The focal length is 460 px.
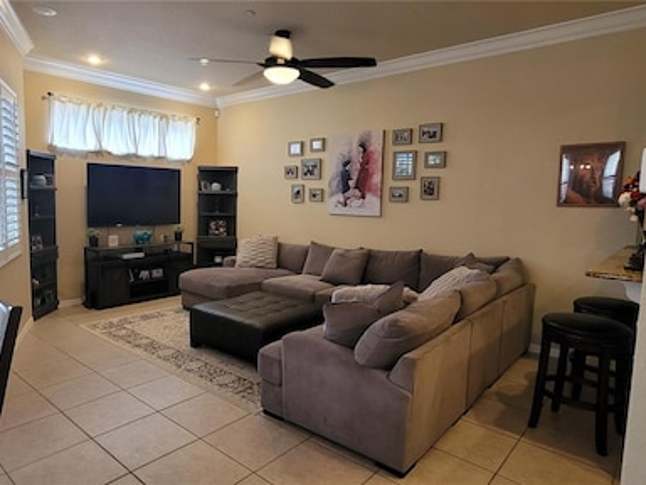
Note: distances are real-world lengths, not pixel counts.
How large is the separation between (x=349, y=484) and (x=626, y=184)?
9.18 ft

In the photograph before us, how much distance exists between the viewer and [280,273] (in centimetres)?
548

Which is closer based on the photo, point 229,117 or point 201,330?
point 201,330

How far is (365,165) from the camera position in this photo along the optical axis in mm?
5237

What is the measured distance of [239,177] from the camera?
649 cm

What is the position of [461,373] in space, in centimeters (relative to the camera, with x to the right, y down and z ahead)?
(80, 77, 287)

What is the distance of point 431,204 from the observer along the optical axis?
486 cm

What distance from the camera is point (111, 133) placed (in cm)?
533

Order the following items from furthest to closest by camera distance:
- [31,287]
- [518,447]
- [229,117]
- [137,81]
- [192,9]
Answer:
[229,117], [137,81], [31,287], [192,9], [518,447]

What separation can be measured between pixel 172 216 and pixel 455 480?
15.8 ft

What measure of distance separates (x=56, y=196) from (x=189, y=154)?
6.26 ft

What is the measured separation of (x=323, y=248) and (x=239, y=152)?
6.67 feet

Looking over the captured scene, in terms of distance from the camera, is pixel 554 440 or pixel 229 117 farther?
pixel 229 117

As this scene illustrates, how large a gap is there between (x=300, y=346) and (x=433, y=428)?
2.71 feet

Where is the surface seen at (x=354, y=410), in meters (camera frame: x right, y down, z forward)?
(0.15, 0.87, 2.44)

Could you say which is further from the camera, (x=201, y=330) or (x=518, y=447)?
(x=201, y=330)

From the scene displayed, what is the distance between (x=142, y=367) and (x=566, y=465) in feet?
9.17

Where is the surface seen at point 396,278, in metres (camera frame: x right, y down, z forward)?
(0.71, 0.37, 4.83)

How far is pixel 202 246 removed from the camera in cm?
635

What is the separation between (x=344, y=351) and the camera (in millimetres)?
2504

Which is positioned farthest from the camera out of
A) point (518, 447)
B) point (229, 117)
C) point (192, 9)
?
point (229, 117)

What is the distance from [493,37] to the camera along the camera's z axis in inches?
168

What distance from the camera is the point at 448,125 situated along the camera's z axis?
4.70 m
